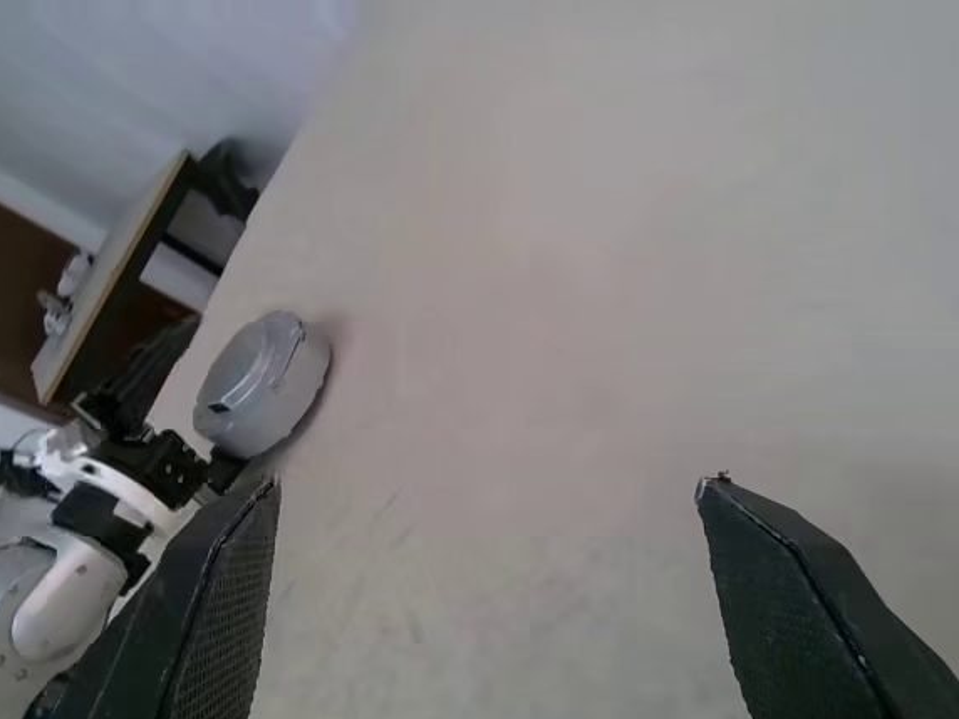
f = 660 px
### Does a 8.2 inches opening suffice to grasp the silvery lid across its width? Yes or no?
yes

